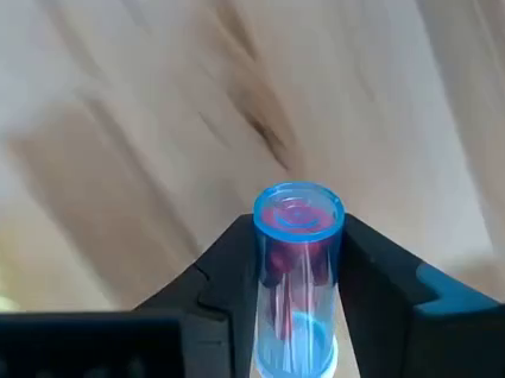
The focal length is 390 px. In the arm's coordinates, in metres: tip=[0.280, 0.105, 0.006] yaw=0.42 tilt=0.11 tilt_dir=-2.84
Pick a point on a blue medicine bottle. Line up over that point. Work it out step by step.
Blue medicine bottle: pixel (297, 263)
Spot straight below the gripper: (299, 229)
Gap right in the picture ~ 0.000 m
Gap up in the picture ~ 0.002 m
Picture right, in the arm's axes = (cos(yaw), sin(yaw)) = (cos(0.42), sin(0.42)) = (0.913, 0.408)
Picture up, in the arm's axes = (-sin(yaw), cos(yaw)) = (-0.408, 0.913)
Move = gap right * picture right + gap up * picture up = 0.000 * (0.913, 0.408) + 0.002 * (-0.408, 0.913) = (-0.001, 0.002) m
Target = tip + move = (0.280, 0.105) + (-0.001, 0.002) = (0.279, 0.107) m
Length of the move = sqrt((-0.001)**2 + 0.002**2) = 0.002 m
Lined up before moving (within 0.02 m)? 0.002 < 0.02, so yes
